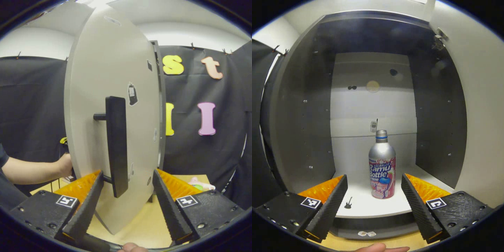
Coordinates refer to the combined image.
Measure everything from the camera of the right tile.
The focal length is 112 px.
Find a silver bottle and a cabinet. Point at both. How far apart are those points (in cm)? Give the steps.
Silver bottle: pixel (381, 168), depth ≈ 22.4 cm
Cabinet: pixel (302, 115), depth ≈ 18.5 cm
Gap in the image plane ≈ 20.3 cm
Depth gap = 22.4 − 18.5 = 3.9 cm
Distance = √(gap in the image plane² + depth gap²) = √(20.3² + 3.9²) = 20.7 cm
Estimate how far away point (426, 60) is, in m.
0.307
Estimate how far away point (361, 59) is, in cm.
41.5
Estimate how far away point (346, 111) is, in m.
0.403
